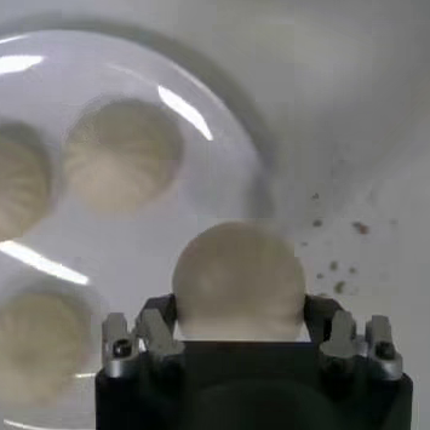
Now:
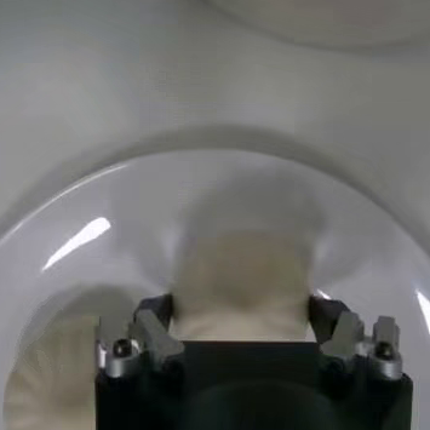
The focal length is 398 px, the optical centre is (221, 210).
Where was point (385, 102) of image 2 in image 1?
[256, 61]
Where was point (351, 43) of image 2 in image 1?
[245, 10]
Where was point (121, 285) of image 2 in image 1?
[27, 128]
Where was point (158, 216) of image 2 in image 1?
[65, 87]
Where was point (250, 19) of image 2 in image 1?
out of view
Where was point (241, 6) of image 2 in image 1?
out of view
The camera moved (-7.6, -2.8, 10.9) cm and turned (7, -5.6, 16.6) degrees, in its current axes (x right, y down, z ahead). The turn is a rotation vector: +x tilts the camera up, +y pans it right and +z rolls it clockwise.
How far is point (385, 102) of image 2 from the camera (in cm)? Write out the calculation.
Match in image 1: (256, 61)
Lens distortion: small
With the camera's turn undone = (256, 61) rotated by (-7, 5.6, -16.6) degrees = (257, 104)
Disparity in x = 257 − 385 = -128 px
Pixels from centre = 257 − 221 = 36 px
Depth = (focal length × move right − pixels from centre × move ahead) / disparity = (398 × (-7.6) − 36 × 10.9) / (-128) = (-3024.8 − 392.4) / (-128) = -3417.2 / (-128) = 26.7 cm
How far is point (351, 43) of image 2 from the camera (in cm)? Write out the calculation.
Match in image 1: (245, 10)
Lens distortion: small
With the camera's turn undone = (245, 10) rotated by (-7, 5.6, -16.6) degrees = (233, 62)
Disparity in x = 233 − 351 = -118 px
Pixels from centre = 233 − 221 = 12 px
Depth = (focal length × move right − pixels from centre × move ahead) / disparity = (398 × (-7.6) − 12 × 10.9) / (-118) = (-3024.8 − 130.8) / (-118) = -3155.6 / (-118) = 26.7 cm
